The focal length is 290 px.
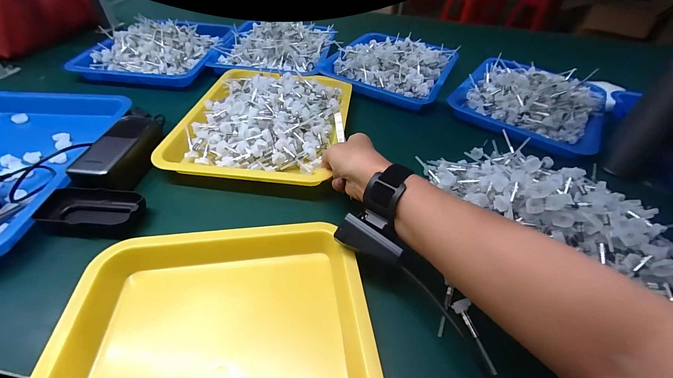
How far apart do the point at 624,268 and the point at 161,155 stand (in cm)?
58.4

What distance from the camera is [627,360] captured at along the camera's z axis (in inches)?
6.39

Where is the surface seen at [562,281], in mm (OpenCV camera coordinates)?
(141, 58, 182)

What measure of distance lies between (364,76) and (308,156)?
0.295 metres

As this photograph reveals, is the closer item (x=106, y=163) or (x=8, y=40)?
(x=106, y=163)

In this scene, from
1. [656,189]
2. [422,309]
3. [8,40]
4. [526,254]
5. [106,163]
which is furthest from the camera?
[8,40]

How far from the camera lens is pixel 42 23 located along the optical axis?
65.8 centimetres

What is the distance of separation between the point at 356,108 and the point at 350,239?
1.531 ft

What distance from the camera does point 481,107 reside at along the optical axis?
0.586m

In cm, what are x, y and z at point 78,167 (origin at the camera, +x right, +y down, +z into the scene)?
(-31.5, -2.6, 35.5)

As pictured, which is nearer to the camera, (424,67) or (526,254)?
(526,254)

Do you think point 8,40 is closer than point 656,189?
No

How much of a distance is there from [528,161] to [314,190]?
28.7 centimetres

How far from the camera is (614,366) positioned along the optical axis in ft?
0.548

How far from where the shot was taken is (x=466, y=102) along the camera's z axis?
1.993 ft

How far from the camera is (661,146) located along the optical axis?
43.9 cm

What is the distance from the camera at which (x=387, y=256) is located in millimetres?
281

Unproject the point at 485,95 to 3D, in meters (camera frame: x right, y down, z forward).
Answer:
(0.306, -0.193, 0.598)

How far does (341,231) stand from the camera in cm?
29.7

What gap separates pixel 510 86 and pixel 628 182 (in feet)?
0.816

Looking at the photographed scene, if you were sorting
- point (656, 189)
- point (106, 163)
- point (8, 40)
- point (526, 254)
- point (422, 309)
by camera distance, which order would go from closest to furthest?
point (526, 254), point (422, 309), point (106, 163), point (656, 189), point (8, 40)

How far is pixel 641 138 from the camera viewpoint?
0.446 metres

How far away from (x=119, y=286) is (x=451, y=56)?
77.9cm
